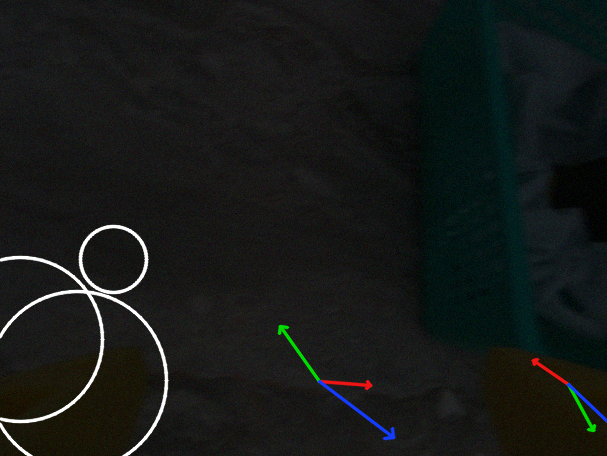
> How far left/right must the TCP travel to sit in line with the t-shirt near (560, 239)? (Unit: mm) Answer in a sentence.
It's 158 mm right.
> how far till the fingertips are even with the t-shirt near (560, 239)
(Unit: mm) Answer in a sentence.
That'd be 142 mm.
